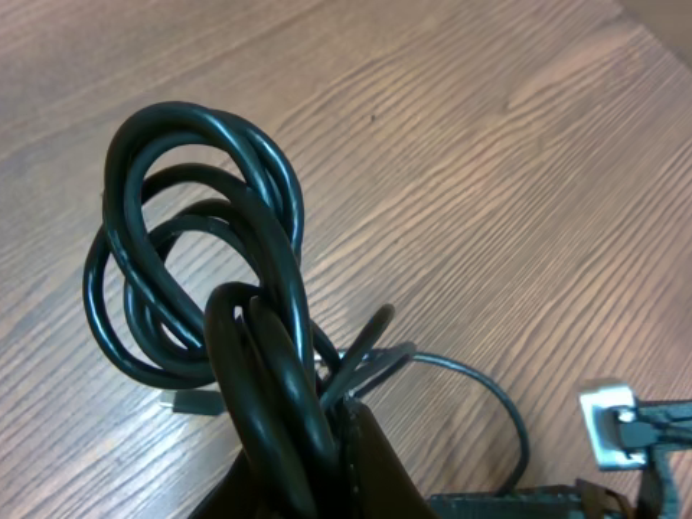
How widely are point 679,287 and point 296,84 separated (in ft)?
1.388

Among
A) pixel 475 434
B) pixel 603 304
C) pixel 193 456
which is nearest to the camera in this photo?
pixel 193 456

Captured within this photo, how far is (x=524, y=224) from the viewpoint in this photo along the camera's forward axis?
0.451 m

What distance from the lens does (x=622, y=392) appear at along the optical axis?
0.766ft

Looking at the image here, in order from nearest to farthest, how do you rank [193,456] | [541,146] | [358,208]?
[193,456] < [358,208] < [541,146]

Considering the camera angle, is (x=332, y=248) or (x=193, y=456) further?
(x=332, y=248)

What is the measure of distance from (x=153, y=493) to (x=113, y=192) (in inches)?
10.88

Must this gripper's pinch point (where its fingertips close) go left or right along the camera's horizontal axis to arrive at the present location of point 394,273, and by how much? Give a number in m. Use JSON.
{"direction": "right", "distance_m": 0.045}

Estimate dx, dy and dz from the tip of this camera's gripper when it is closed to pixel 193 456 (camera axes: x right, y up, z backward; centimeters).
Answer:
(-10.2, -10.3, -22.6)

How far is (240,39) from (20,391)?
0.351 metres

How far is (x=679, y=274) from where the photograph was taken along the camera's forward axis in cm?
47.4

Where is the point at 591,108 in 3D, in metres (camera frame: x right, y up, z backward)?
(0.270, 0.166, -0.523)

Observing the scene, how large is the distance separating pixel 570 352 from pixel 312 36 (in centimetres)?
38.5

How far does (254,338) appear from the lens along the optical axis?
81 millimetres

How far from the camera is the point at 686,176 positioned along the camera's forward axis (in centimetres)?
52.2

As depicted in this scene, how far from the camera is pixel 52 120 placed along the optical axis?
1.230 ft

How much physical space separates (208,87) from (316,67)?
4.20 inches

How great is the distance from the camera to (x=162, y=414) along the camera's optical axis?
325 mm

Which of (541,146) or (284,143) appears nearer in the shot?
(284,143)

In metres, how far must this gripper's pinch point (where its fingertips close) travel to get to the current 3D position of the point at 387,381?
0.283

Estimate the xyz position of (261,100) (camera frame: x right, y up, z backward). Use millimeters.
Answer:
(-78, 146, -427)

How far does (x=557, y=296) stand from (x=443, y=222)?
0.406ft

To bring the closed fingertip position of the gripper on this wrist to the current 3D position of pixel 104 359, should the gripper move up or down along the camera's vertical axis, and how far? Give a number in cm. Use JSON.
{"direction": "down", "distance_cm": 3.8}

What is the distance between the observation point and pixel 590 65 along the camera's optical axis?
0.545 meters

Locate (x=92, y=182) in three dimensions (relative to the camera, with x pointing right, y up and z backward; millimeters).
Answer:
(-203, 62, -366)

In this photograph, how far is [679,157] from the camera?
52.9 centimetres

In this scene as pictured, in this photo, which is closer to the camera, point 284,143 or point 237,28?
point 284,143
